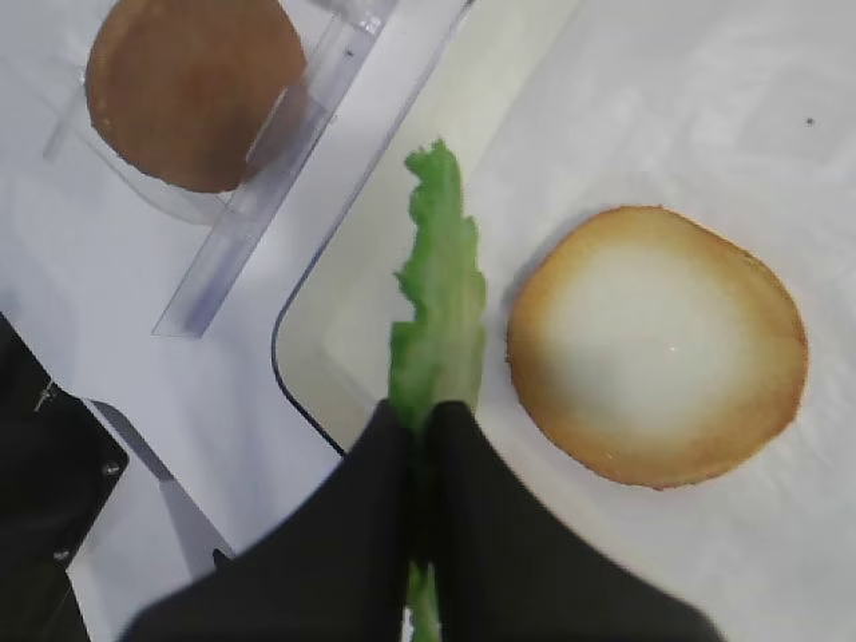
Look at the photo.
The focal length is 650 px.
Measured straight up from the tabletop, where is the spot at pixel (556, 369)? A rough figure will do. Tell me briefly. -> Its height is 2cm.
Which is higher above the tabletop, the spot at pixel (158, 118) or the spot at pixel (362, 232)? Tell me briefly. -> The spot at pixel (158, 118) is higher.
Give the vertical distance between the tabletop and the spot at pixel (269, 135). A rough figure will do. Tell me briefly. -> It's 2cm up.
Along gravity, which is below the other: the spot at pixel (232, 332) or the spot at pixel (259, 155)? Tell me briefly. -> It's the spot at pixel (232, 332).
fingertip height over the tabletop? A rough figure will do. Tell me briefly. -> The drop is 15cm.
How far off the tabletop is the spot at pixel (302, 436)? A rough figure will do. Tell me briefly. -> Its height is 0cm.
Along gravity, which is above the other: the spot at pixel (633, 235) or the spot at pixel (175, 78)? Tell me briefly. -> It's the spot at pixel (175, 78).
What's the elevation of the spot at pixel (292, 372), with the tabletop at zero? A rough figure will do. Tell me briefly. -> It's 2cm up.
